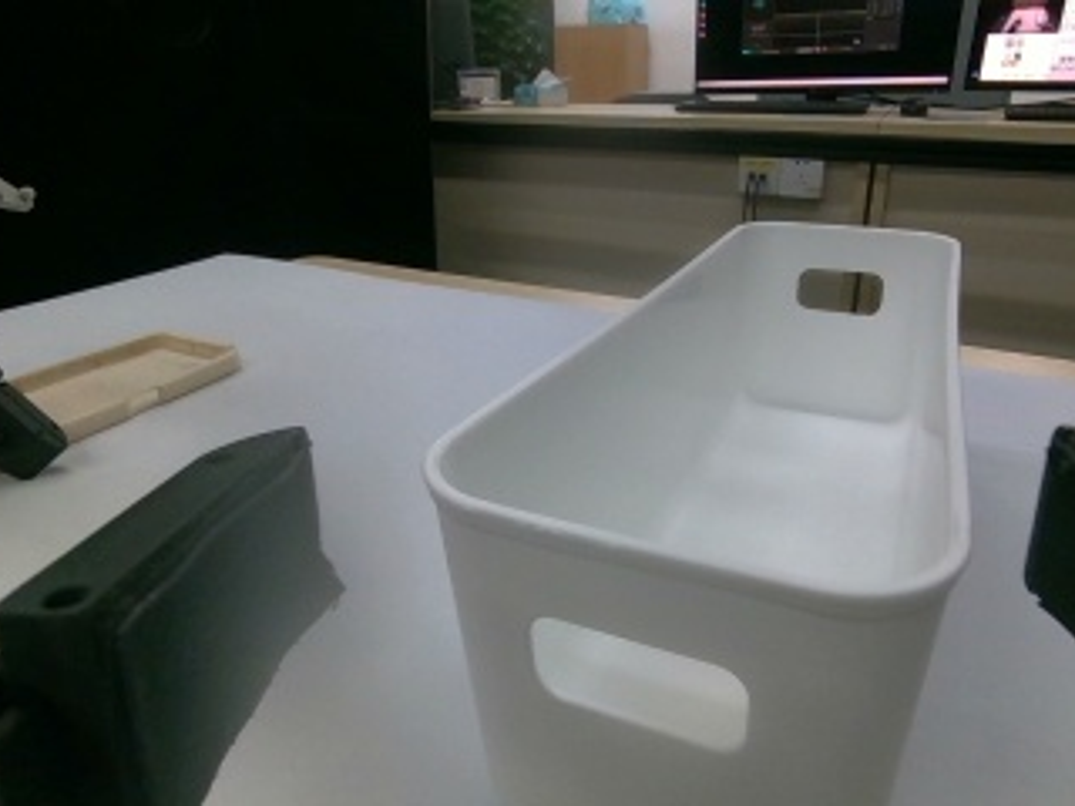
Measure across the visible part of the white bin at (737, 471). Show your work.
Real size ≈ 9.2 cm
Opposite edges: (438, 513), (969, 513)
Apparent size = 969 − 438 = 531 px
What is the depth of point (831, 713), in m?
0.12
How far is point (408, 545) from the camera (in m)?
0.28
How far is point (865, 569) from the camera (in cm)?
25.9
